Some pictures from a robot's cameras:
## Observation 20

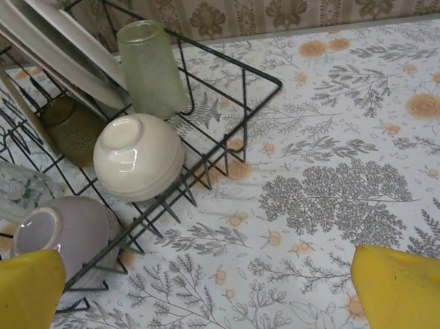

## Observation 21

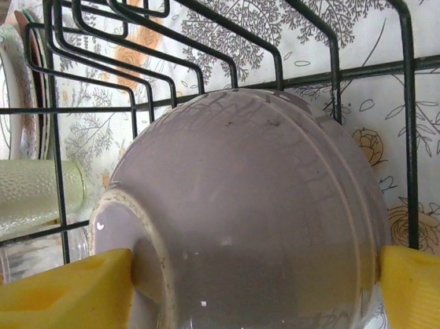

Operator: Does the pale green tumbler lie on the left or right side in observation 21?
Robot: left
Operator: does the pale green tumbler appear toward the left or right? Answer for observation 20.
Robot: left
